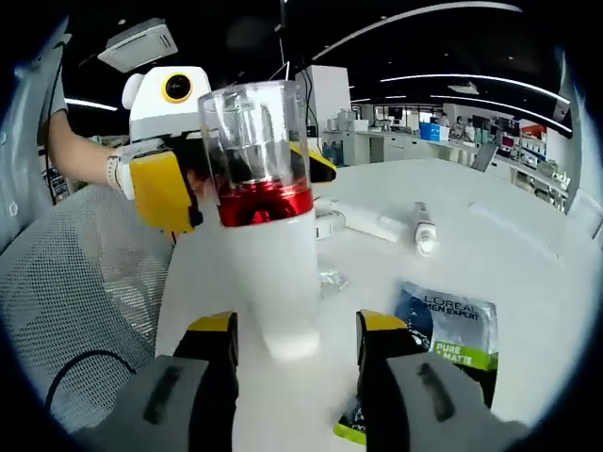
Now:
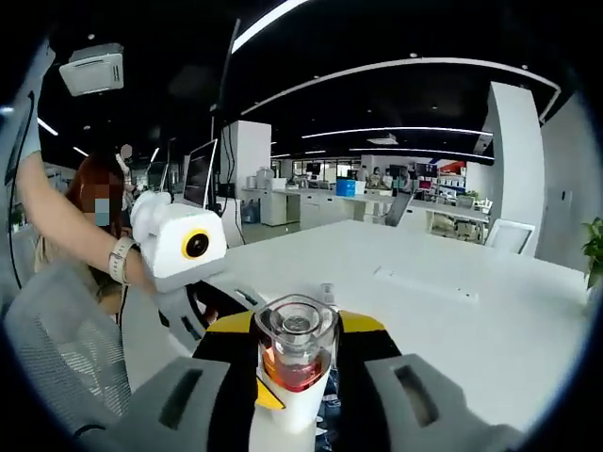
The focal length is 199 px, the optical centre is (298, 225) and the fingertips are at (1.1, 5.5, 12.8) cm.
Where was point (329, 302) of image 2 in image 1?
[426, 220]
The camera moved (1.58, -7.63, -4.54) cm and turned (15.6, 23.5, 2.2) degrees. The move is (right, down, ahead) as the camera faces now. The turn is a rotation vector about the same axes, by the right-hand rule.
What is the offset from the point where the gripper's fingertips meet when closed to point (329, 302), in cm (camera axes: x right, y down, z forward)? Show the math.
Match in image 1: (426, 220)
Lens distortion: too large to triangulate
Estimated depth ≈ 32.6 cm
Right of the camera ≈ 5.4 cm
Down from the camera ≈ 13.4 cm
Offset = (right, down, depth) - fingertips = (5.4, 13.4, 32.6) - (1.1, 5.5, 12.8) = (4.3, 7.9, 19.8) cm
Between the fingers? no
